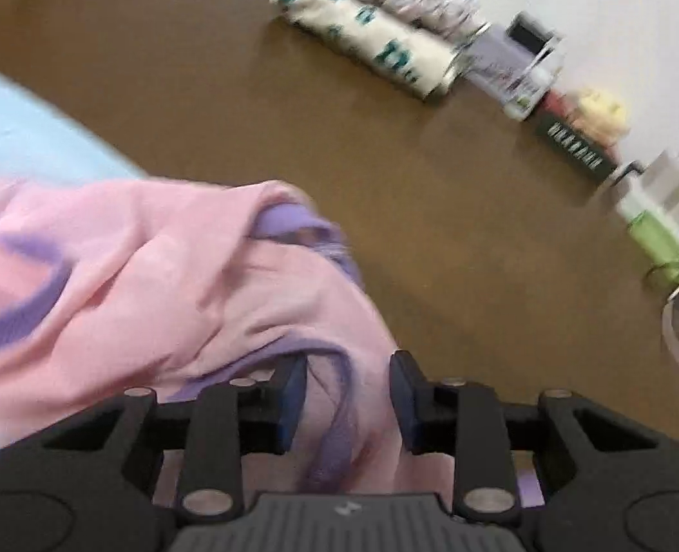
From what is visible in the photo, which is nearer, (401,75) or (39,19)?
(39,19)

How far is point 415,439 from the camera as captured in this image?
9.3cm

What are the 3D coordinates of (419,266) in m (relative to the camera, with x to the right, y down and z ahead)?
(0.041, -0.005, 0.244)

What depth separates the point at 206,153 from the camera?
0.23 meters

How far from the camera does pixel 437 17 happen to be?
32.9cm

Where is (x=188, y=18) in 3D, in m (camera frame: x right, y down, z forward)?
(-0.115, -0.190, 0.307)

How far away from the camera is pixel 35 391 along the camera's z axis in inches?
3.97

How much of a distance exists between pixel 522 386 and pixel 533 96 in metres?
0.35

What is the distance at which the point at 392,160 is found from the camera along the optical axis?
0.976 ft

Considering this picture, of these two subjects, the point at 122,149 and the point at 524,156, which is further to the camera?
the point at 524,156

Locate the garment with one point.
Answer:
[93, 261]

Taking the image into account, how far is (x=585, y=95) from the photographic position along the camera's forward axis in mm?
472

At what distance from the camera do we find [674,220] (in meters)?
0.42

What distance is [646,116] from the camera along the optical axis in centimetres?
47.2

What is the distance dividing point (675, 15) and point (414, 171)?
1.363 ft

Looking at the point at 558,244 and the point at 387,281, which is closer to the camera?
the point at 387,281

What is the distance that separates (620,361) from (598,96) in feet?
1.18

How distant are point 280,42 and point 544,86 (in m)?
0.28
